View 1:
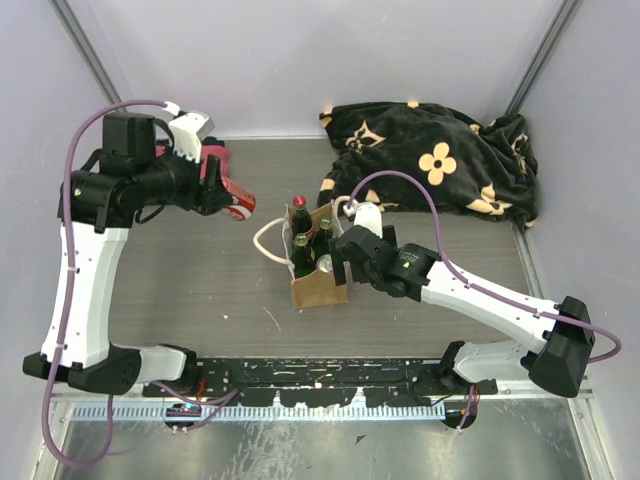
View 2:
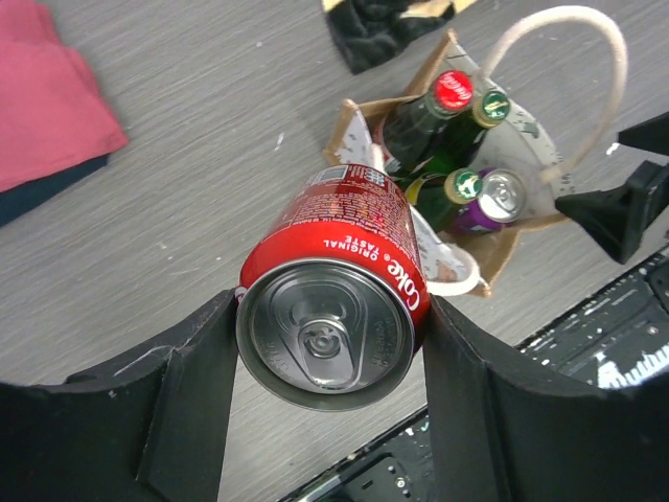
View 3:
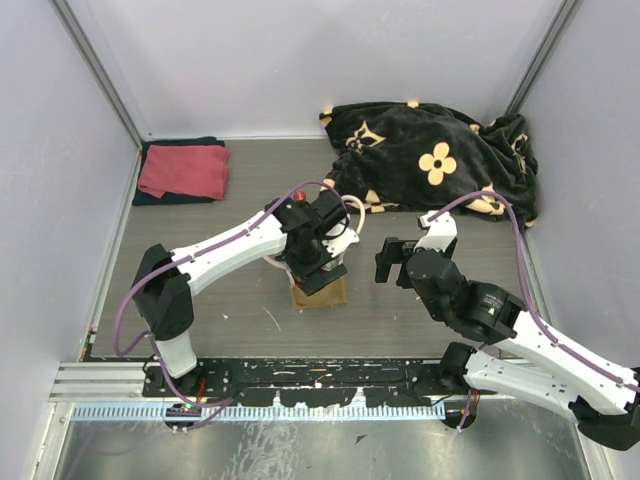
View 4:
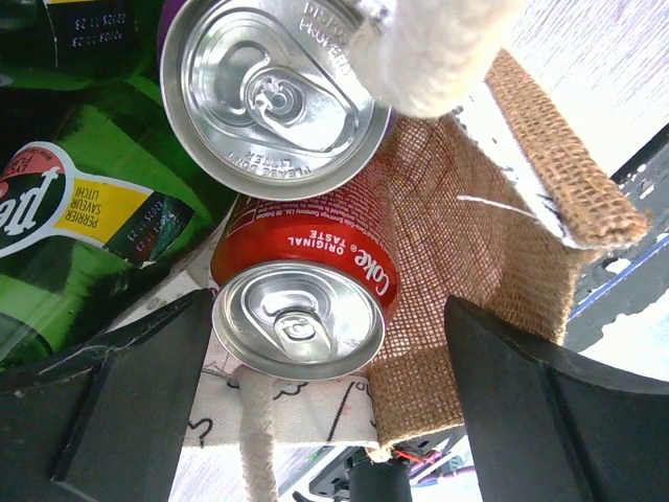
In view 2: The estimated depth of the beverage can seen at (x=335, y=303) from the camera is 4.6 inches.
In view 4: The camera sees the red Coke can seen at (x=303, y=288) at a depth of 4.6 inches.
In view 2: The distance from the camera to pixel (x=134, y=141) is 18.9 inches.
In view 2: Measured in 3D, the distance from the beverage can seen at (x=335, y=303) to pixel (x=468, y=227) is 14.1 inches.
